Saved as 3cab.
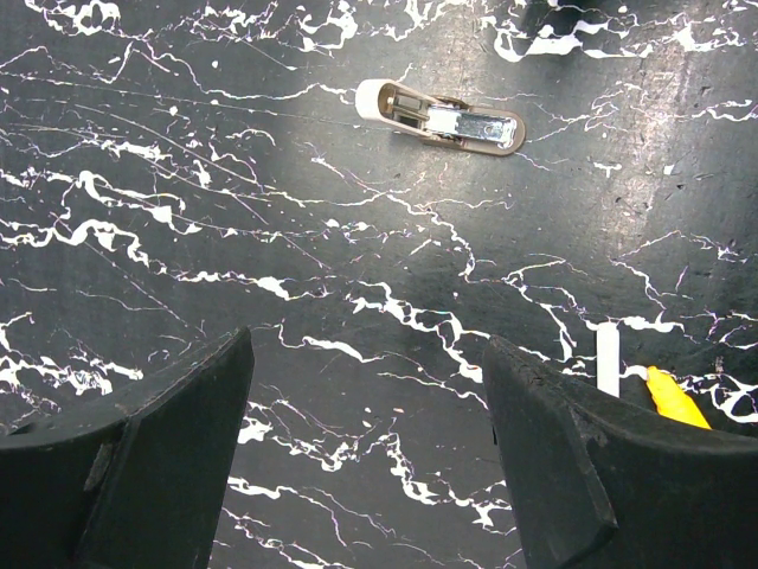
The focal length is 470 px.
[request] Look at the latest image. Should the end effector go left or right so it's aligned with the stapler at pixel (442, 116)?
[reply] right
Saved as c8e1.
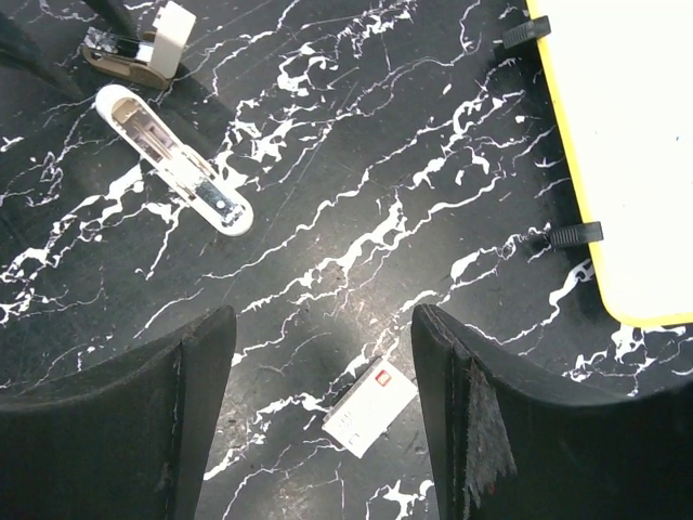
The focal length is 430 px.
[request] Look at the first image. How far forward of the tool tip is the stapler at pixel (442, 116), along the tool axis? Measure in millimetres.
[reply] 184
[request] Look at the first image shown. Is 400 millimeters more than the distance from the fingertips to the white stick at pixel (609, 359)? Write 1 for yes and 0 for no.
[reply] 1
